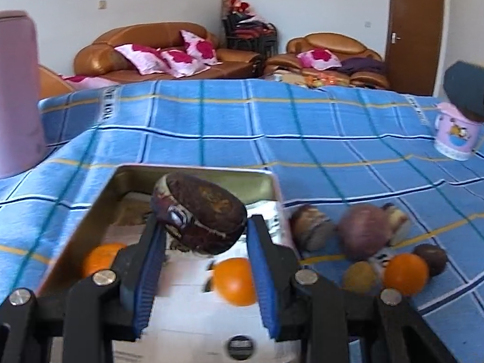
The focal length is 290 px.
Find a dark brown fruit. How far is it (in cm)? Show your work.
Location: (199, 212)
Opposite edges: (151, 198), (241, 235)
Size in the image = √((241 − 151)² + (235 − 198)²) = 97 px
Real size ≈ 3.7 cm
Distance = focal length × real size ÷ size in the image = 290 × 3.7 ÷ 97 = 11.1 cm
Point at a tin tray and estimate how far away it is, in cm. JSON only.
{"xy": [82, 229], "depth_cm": 19.3}
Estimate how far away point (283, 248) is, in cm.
9.4
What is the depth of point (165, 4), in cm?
315.4
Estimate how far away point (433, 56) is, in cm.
305.3
